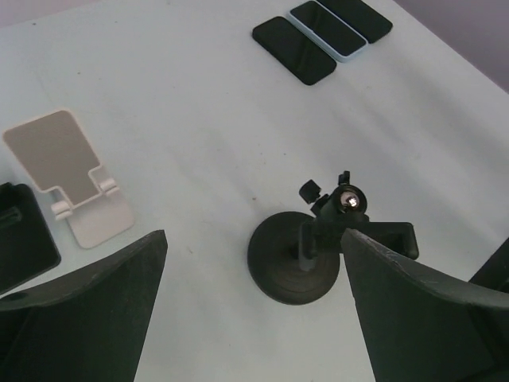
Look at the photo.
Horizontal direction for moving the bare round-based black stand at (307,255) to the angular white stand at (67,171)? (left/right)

Left

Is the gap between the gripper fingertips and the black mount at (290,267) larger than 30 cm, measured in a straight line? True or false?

False

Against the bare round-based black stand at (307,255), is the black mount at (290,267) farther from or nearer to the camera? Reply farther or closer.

Farther

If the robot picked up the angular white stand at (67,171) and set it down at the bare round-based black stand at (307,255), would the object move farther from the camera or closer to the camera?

Closer

